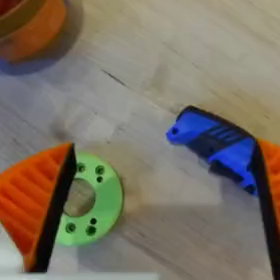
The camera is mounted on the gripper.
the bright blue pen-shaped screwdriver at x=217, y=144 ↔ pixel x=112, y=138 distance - 110 millimeters.
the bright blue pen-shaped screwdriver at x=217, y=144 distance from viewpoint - 358 millimeters.
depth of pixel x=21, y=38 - 347 millimeters.
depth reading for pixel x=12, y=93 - 395 millimeters.
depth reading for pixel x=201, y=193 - 384 millimeters.
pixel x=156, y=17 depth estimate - 419 millimeters.
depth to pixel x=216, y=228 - 377 millimeters.
